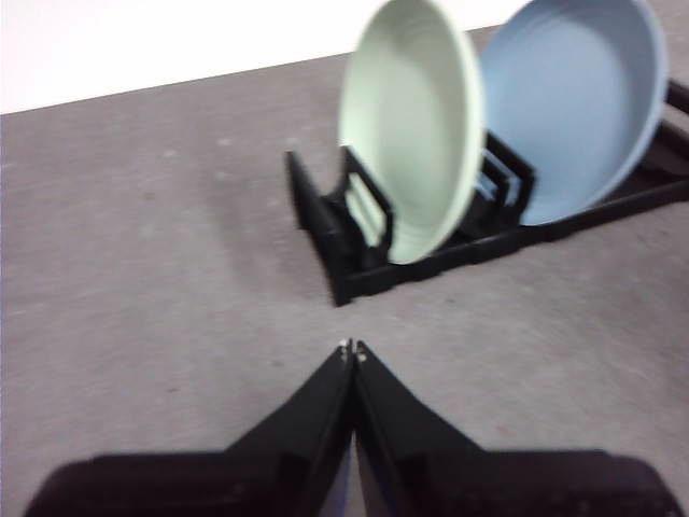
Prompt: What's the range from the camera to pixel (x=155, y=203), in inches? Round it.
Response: 21

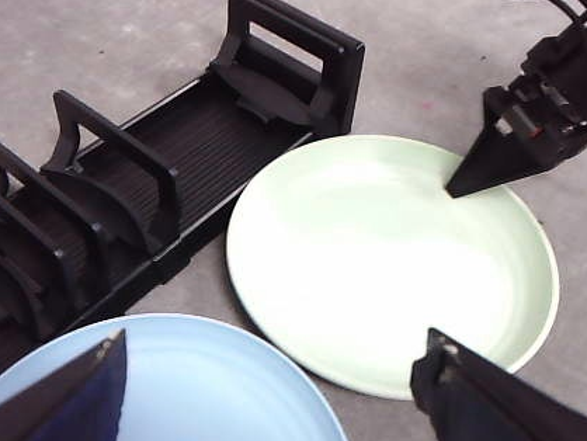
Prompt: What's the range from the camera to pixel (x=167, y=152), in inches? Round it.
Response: 18

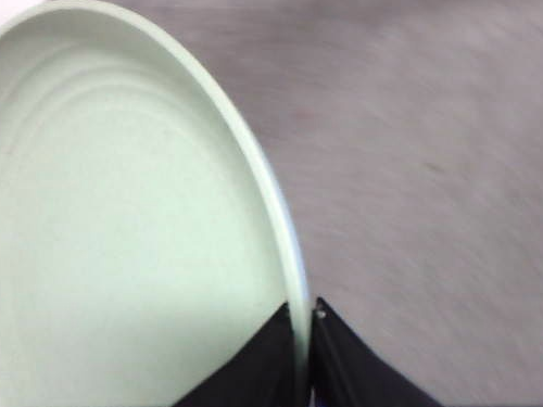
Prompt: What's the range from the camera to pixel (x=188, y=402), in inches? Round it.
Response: 3

